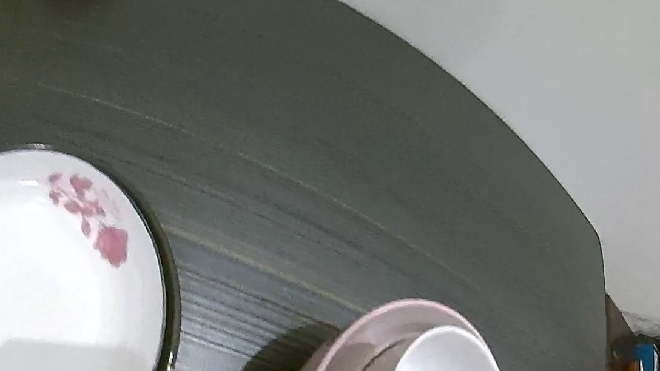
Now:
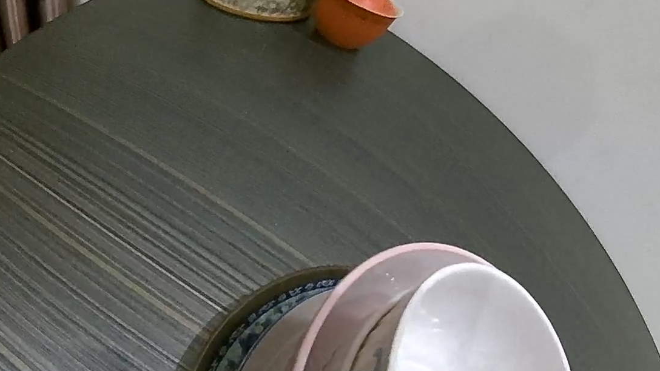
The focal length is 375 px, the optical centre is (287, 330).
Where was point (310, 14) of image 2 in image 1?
out of view
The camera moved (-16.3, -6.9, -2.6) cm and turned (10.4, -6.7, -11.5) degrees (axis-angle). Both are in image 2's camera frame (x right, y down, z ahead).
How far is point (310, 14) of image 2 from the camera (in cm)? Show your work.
Match in image 1: out of view, so can't triangulate
Estimated depth ≈ 29.5 cm
